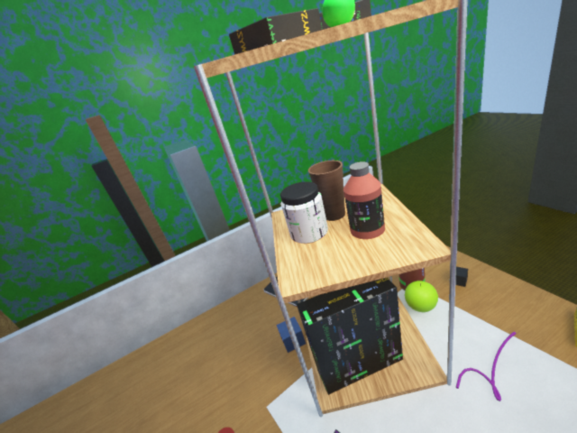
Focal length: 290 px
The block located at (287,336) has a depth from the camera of 71 centimeters.
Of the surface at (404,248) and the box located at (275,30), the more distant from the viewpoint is the surface at (404,248).
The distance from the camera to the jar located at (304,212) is 50 centimeters.
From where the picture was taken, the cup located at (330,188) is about 54 centimeters away.
